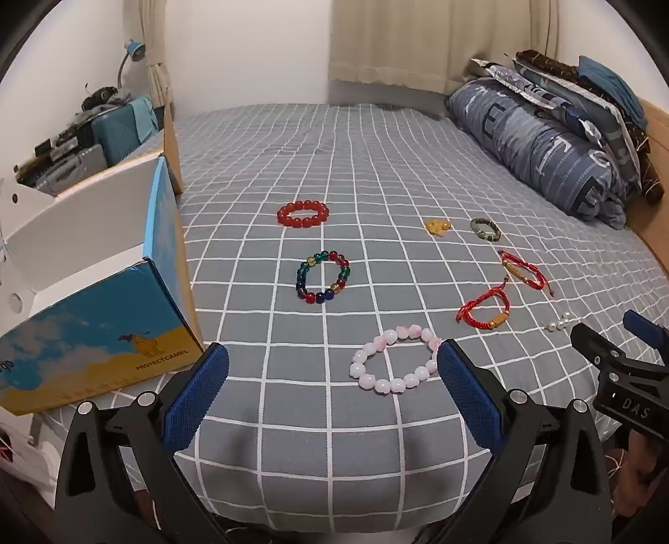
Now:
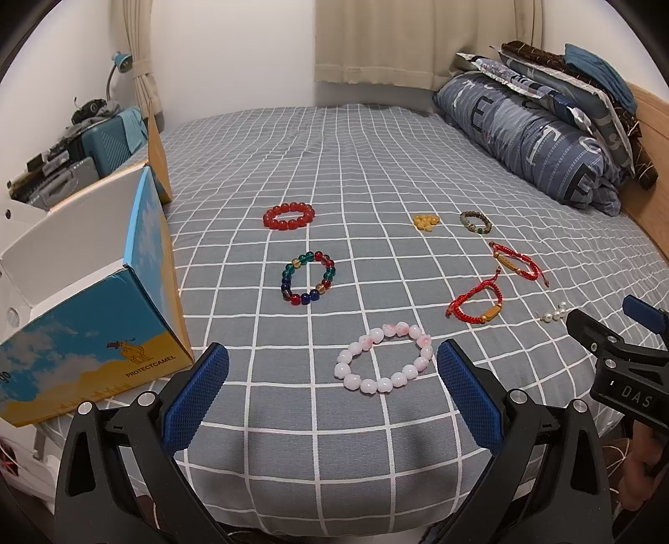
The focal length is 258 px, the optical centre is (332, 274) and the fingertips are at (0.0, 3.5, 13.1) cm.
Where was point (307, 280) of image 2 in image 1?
[322, 279]
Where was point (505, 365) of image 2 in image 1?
[510, 371]
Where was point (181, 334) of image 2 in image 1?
[195, 328]
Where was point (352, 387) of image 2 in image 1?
[366, 387]
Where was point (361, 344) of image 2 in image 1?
[375, 345]
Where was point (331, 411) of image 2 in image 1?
[346, 409]
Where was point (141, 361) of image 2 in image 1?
[153, 355]
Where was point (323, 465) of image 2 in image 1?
[336, 462]
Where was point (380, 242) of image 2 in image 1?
[394, 245]
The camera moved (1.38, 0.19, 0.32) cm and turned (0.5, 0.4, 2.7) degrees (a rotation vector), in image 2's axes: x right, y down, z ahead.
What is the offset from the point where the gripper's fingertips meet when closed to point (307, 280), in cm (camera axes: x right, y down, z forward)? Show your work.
Match in image 1: (322, 279)
Lens distortion: small
Corrected for the turn = (322, 279) rotated by (-0.5, -0.4, -2.7) degrees = (320, 282)
Parallax in x = 320 − 307 = 13 px
Pixels from centre = 320 − 332 = -12 px
Depth = (focal length × move right − pixels from centre × move ahead) ÷ parallax = (258 × 1.38 − (-12) × 0.32) ÷ 13 = (356.04 − (-3.84)) ÷ 13 = 359.88 ÷ 13 = 27.7 cm
Right of the camera = (x − centre x) × depth ÷ focal length = (307 − 332) × 27.7 ÷ 258 = -2.7 cm
Down from the camera = (y − centre y) × depth ÷ focal length = (280 − 274) × 27.7 ÷ 258 = 0.6 cm
From the fingertips = (right, down, depth) − fingertips = (-2.7, 0.6, 27.7) − (0.0, 3.5, 13.1) = (-2.7, -2.9, 14.6) cm
If I closed now, would that point be between the fingertips? no
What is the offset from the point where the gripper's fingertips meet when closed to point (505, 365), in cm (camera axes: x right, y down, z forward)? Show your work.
Match in image 1: (510, 371)
Lens distortion: too large to triangulate
Estimated depth ≈ 18.0 cm
Right of the camera ≈ 15.3 cm
Down from the camera ≈ 8.1 cm
From the fingertips = (right, down, depth) − fingertips = (15.3, 8.1, 18.0) − (0.0, 3.5, 13.1) = (15.3, 4.6, 4.9) cm
If I closed now, would that point be between the fingertips? no
